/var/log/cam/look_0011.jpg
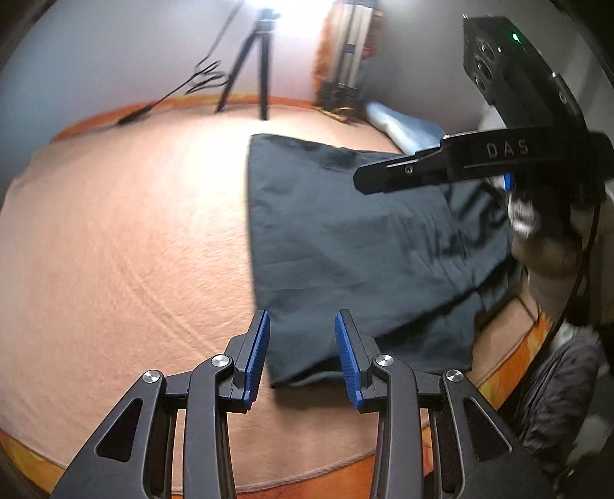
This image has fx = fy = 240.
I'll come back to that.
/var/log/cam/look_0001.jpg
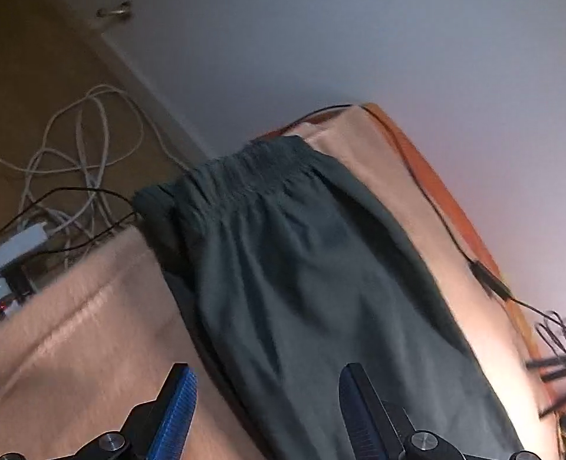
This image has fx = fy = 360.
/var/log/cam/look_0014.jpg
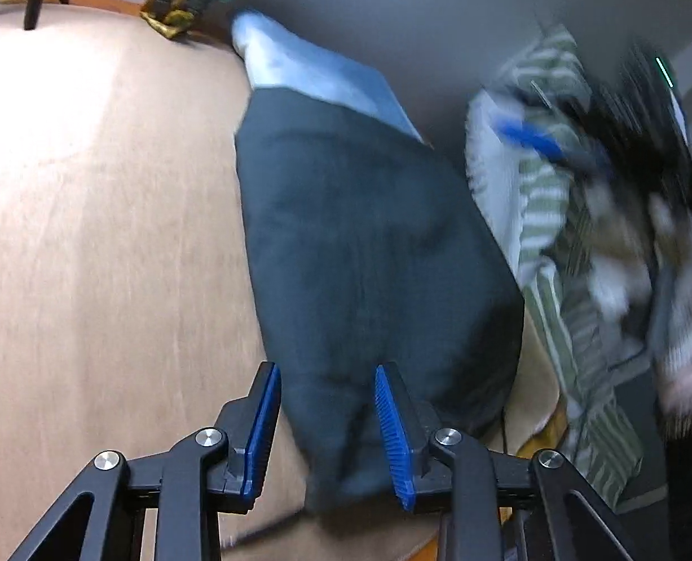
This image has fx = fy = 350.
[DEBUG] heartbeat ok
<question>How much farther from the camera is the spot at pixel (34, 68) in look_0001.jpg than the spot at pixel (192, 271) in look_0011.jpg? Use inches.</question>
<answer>14.2 inches.</answer>
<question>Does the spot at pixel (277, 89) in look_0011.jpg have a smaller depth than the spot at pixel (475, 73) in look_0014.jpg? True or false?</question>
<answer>True.</answer>
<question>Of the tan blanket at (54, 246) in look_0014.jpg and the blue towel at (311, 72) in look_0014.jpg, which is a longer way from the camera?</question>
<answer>The blue towel.</answer>
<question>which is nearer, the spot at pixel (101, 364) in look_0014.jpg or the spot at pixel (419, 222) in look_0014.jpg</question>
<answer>The spot at pixel (101, 364) in look_0014.jpg.</answer>
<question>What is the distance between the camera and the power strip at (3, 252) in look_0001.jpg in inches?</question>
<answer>Roughly 12.2 inches.</answer>
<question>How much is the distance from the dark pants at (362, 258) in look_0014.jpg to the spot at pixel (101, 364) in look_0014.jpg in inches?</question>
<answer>Roughly 5.1 inches.</answer>
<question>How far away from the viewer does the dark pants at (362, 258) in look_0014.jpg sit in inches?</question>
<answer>Roughly 6.8 inches.</answer>
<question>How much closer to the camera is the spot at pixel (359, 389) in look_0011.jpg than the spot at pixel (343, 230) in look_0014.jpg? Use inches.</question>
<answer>4.2 inches.</answer>
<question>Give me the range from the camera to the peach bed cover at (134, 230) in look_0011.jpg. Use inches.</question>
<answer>Roughly 5.5 inches.</answer>
